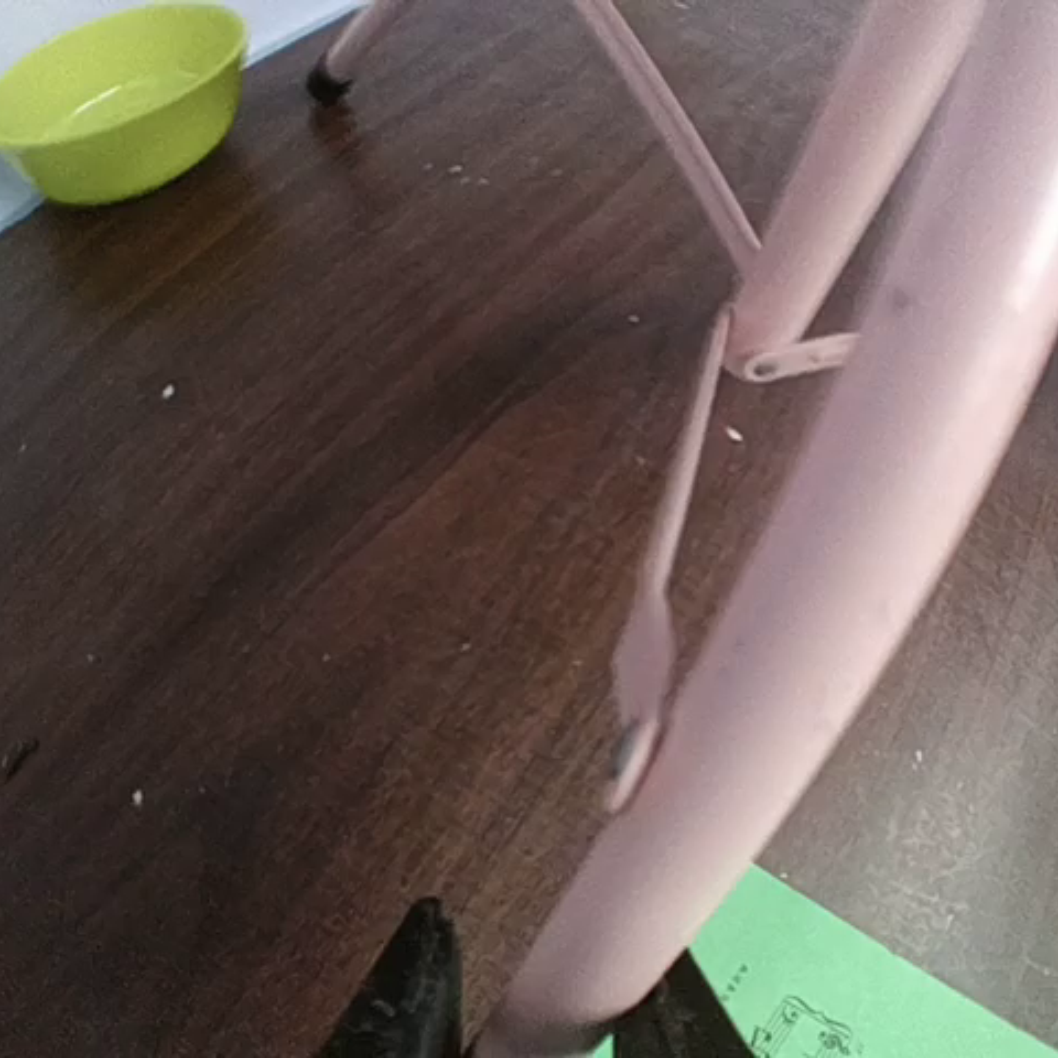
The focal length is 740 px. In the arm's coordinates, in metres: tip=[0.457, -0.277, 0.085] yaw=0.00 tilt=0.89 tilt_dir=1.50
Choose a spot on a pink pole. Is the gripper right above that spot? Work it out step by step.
Pink pole: pixel (915, 428)
Where the gripper would land: (533, 936)
Error right in the picture: about 0.020 m
Error up in the picture: about 0.036 m
Picture right, in the arm's axes = (cos(yaw), sin(yaw)) = (cos(0.00), sin(0.00)) = (1.000, 0.000)
Picture up, in the arm's axes = (-sin(yaw), cos(yaw)) = (0.000, 1.000)
Move = error right * picture right + error up * picture up = 0.020 * (1.000, 0.000) + 0.036 * (0.000, 1.000) = (0.020, 0.036) m
Goal = tip + move = (0.457, -0.277) + (0.020, 0.036) = (0.477, -0.241) m
Distance to move = sqrt(0.020^2 + 0.036^2) = 0.041 m
Lined up (within 0.02 m)? 0.041 >= 0.02, so no
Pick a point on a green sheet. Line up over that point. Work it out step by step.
Green sheet: pixel (807, 990)
Where the gripper would land: (533, 936)
Error right in the picture: about 0.078 m
Error up in the picture: about -0.023 m
Picture right, in the arm's axes = (cos(yaw), sin(yaw)) = (cos(0.00), sin(0.00)) = (1.000, 0.000)
Picture up, in the arm's axes = (-sin(yaw), cos(yaw)) = (0.000, 1.000)
Move = error right * picture right + error up * picture up = 0.078 * (1.000, 0.000) + (-0.023) * (0.000, 1.000) = (0.078, -0.023) m
Goal = tip + move = (0.457, -0.277) + (0.078, -0.023) = (0.535, -0.300) m
Distance to move = sqrt(0.078^2 + (-0.023)^2) = 0.081 m
Already lined up (within 0.02 m)? 0.081 >= 0.02, so no
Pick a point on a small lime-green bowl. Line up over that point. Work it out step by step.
Small lime-green bowl: pixel (117, 104)
Where the gripper would land: (533, 936)
Error right in the picture: about -0.178 m
Error up in the picture: about 0.290 m
Picture right, in the arm's axes = (cos(yaw), sin(yaw)) = (cos(0.00), sin(0.00)) = (1.000, 0.000)
Picture up, in the arm's axes = (-sin(yaw), cos(yaw)) = (0.000, 1.000)
Move = error right * picture right + error up * picture up = -0.178 * (1.000, 0.000) + 0.290 * (0.000, 1.000) = (-0.178, 0.290) m
Goal = tip + move = (0.457, -0.277) + (-0.178, 0.290) = (0.279, 0.013) m
Distance to move = sqrt((-0.178)^2 + 0.290^2) = 0.340 m
Already lined up (within 0.02 m)? 0.340 >= 0.02, so no
